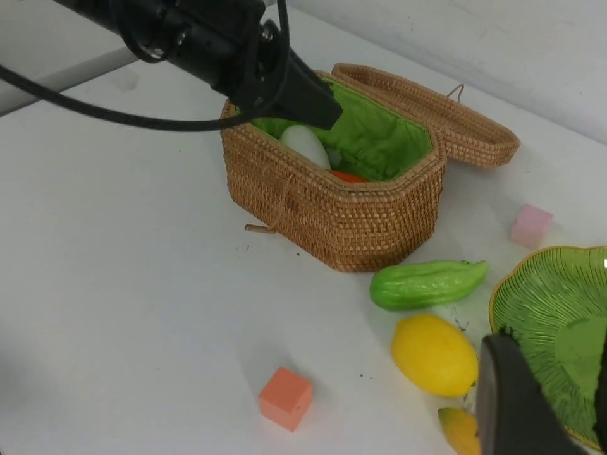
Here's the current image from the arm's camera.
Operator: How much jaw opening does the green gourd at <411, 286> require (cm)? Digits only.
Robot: 4.7
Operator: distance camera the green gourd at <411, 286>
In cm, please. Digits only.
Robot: 59.9
